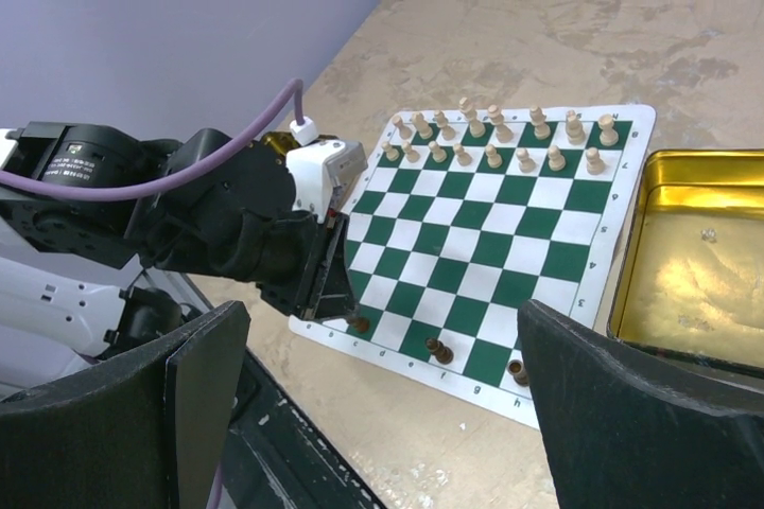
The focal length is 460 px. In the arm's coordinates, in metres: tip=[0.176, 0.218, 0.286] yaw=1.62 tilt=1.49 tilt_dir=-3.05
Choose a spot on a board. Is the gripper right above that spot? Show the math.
Board: pixel (384, 317)
Going straight down, the gripper lands at: (564, 454)
Error right in the picture ≈ -0.156 m
Error up in the picture ≈ 0.154 m
Picture right, in the arm's axes = (cos(yaw), sin(yaw)) = (cos(1.62), sin(1.62)) = (-0.049, 0.999)
Picture up, in the arm's axes = (-sin(yaw), cos(yaw)) = (-0.999, -0.049)
Move = error right · picture right + error up · picture up = -0.156 · (-0.049, 0.999) + 0.154 · (-0.999, -0.049) = (-0.146, -0.163) m
Goal = tip + move = (0.176, 0.218) + (-0.146, -0.163) = (0.030, 0.055) m
Distance to move = √((-0.146)² + (-0.163)²) = 0.219 m
Lined up (within 0.02 m)? 0.219 ≥ 0.02, so no
